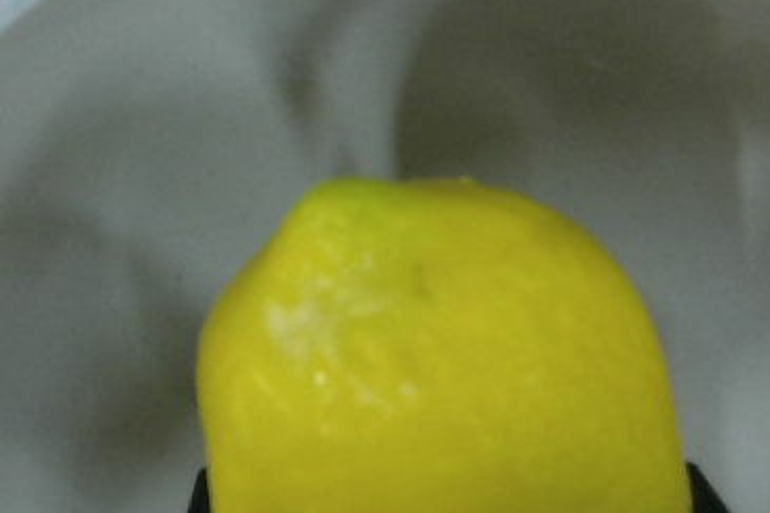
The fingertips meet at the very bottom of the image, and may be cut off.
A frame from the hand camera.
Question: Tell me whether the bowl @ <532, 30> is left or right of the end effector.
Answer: right

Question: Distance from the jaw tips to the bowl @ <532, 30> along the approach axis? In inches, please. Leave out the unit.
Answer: 0.4

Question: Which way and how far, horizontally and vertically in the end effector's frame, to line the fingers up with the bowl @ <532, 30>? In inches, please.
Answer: right 0.6; up 3.1

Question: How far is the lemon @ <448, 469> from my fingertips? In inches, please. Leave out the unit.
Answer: 2.0

